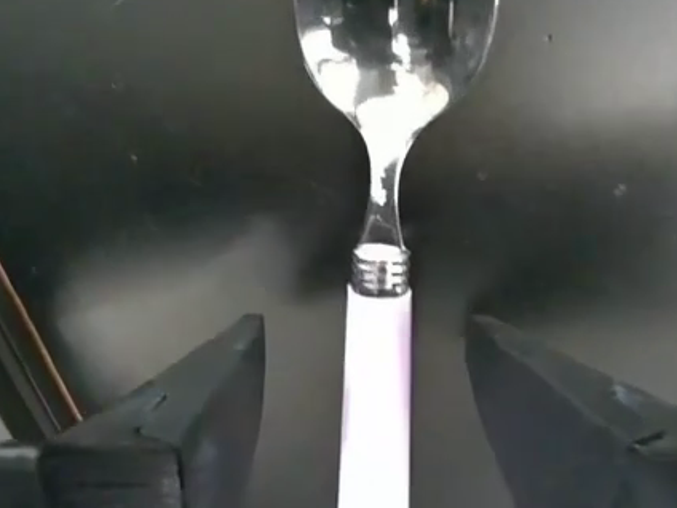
Is the surface at x=550, y=142 or is the surface at x=459, y=387 the farther one from the camera? the surface at x=459, y=387
Which of these two is further from the camera: the surface at x=639, y=131, the surface at x=133, y=289? the surface at x=133, y=289
How far back from the lens is the surface at x=336, y=309? around 0.113 m
Camera-to-surface at x=198, y=243 range? around 0.111 m
Using depth, how far is the surface at x=459, y=387 from the surface at x=133, y=289? around 0.077 m
